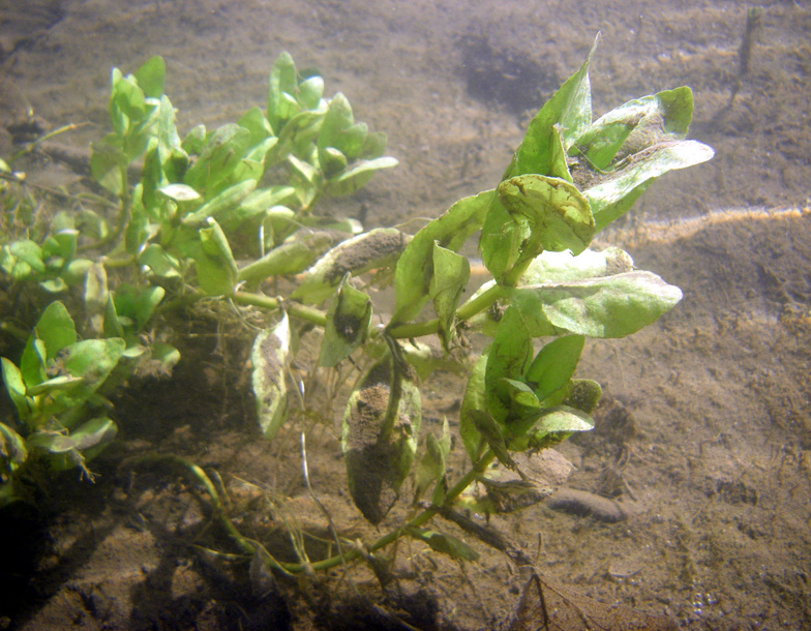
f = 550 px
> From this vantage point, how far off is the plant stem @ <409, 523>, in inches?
5.8
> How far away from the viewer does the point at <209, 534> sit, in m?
0.164
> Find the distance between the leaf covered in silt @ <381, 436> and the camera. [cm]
14.6
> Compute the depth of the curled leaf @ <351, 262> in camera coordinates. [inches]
6.6
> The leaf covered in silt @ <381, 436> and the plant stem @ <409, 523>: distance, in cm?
2.6
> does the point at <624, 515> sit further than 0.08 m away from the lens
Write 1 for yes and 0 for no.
1
